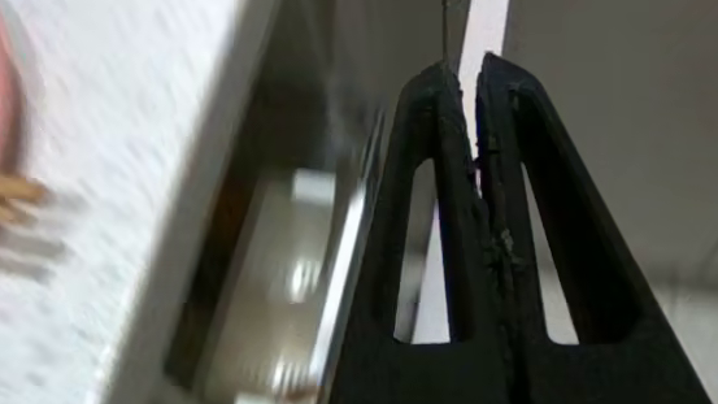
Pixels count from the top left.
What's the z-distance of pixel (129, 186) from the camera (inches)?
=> Around 12.1in.
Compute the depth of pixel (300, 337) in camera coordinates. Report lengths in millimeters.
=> Around 605mm.
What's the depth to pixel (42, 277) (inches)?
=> Around 11.5in.
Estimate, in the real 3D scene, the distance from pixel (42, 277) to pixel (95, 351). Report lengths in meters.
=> Around 0.035m.
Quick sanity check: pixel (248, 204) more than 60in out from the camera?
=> No.
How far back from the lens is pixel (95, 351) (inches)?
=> Around 10.9in.
